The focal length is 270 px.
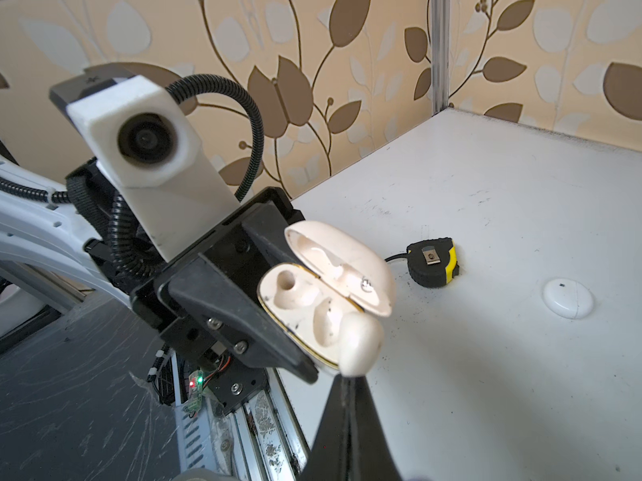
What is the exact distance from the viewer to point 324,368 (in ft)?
0.35

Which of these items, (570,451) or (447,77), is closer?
(570,451)

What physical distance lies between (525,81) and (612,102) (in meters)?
0.17

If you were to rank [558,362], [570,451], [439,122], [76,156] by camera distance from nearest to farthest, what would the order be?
[570,451] < [558,362] < [76,156] < [439,122]

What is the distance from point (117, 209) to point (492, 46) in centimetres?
79.8

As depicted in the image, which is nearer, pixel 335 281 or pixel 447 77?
pixel 335 281

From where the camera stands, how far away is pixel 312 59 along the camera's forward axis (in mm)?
590

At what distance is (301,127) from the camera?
65.3 centimetres

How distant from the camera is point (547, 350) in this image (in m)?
0.29

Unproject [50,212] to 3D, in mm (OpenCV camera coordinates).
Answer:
(-257, -26, 289)

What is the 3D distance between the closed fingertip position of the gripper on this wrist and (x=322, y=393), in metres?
0.27

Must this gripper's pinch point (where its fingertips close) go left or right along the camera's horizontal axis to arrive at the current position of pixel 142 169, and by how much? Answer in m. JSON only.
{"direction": "left", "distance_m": 0.082}

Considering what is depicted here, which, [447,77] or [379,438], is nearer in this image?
[379,438]

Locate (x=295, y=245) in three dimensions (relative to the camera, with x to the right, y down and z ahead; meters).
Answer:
(-0.010, 0.002, 0.122)

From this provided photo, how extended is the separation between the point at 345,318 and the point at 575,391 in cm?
32.3

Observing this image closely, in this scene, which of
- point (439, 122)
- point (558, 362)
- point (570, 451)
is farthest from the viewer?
point (439, 122)

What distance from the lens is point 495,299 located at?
1.126ft

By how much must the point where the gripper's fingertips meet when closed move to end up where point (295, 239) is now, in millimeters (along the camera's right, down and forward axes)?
(-20, -49, 26)

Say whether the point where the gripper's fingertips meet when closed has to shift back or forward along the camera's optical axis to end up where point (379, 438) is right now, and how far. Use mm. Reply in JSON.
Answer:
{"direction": "back", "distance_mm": 30}

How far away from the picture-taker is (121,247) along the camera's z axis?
0.17 m

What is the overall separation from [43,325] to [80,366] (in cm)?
19.3

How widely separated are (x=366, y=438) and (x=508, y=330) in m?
0.34

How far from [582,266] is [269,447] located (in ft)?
1.48

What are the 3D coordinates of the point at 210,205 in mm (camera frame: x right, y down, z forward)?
(-63, -20, 166)

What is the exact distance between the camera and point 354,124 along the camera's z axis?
0.71m

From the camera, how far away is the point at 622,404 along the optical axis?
0.776 ft

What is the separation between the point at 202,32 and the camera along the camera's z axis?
0.49m
